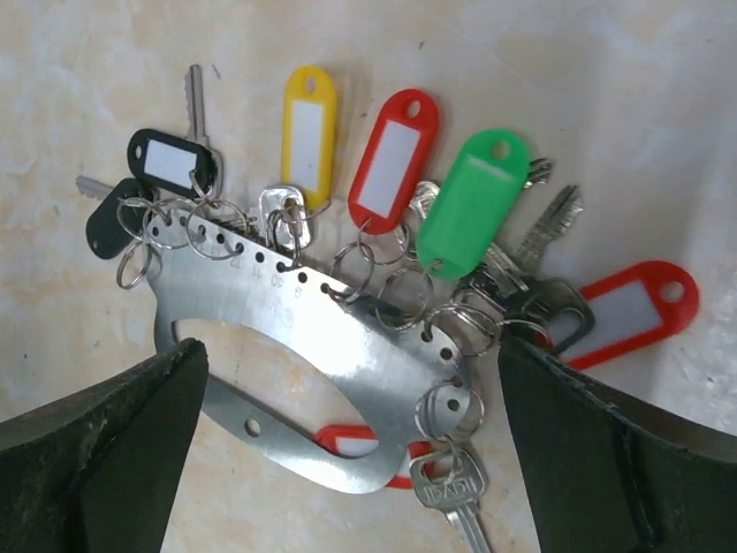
Using depth, how far is point (349,113) from point (425,494)?
13.7 centimetres or so.

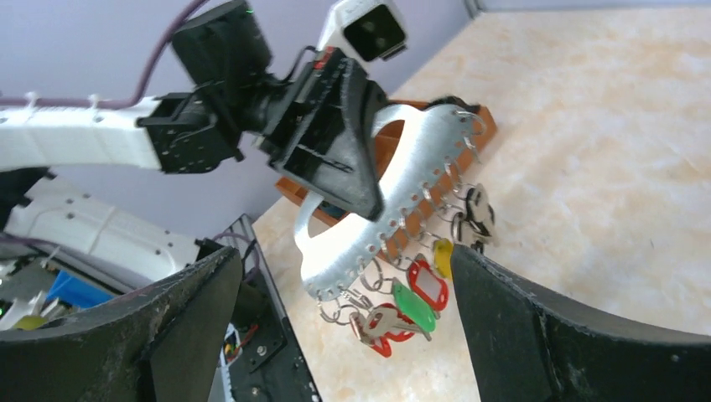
Using depth, how far is point (497,257) from point (381,325)?
21.7 centimetres or so.

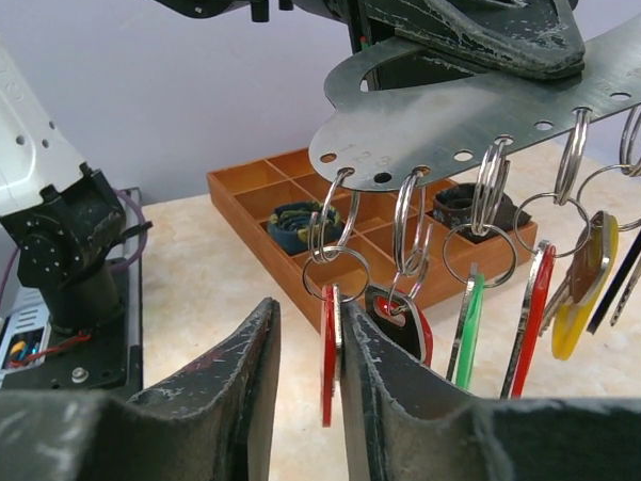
Using depth, how far is point (278,262) from point (612,390)?
31.9 centimetres or so.

